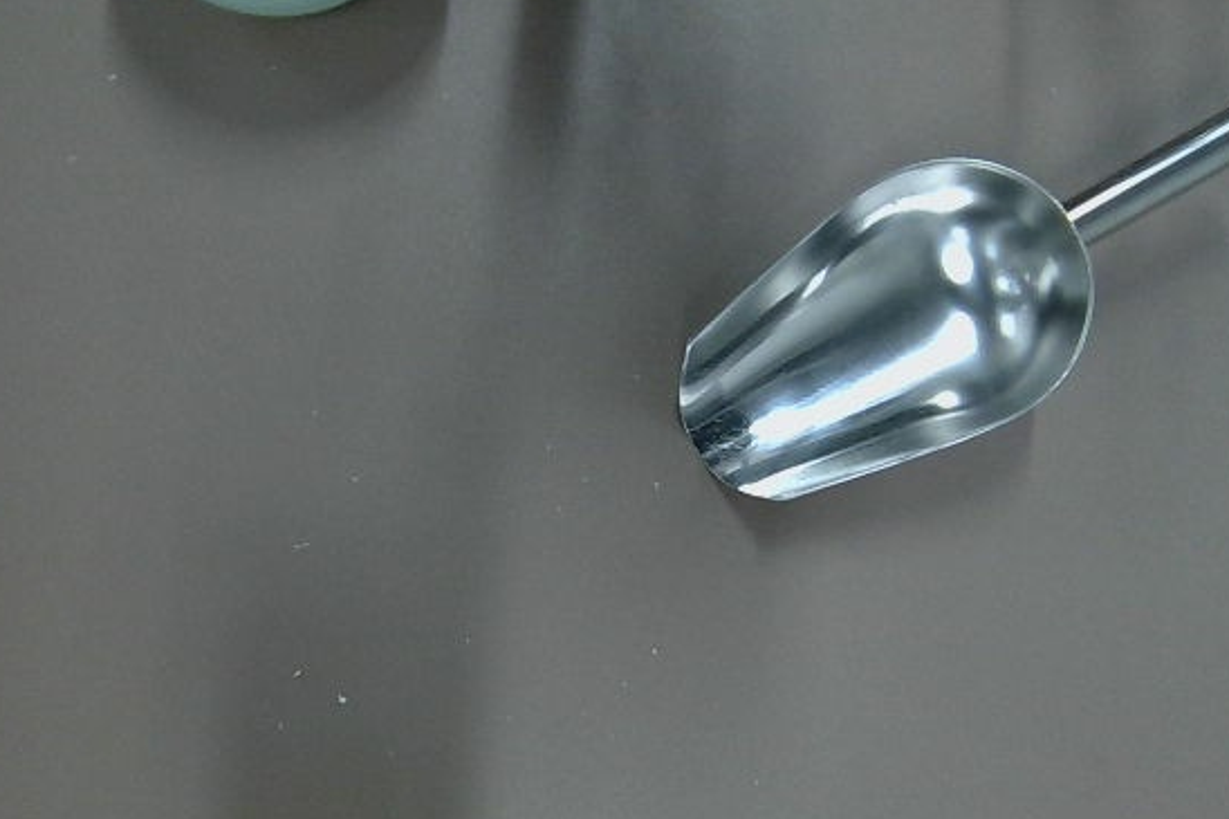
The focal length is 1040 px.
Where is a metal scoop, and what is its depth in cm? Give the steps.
Position in the image: (925, 317)
Edge pixels: (944, 159), (1056, 384)
Size in pixels = √((1056 − 944)² + (384 − 159)²) = 251 px
Physical size ≈ 8.9 cm
Distance from the camera = focal length × physical size ÷ size in pixels = 1040 × 8.9 ÷ 251 = 36.9 cm
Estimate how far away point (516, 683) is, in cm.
39.0
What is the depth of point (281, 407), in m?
0.398
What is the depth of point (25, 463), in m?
0.396
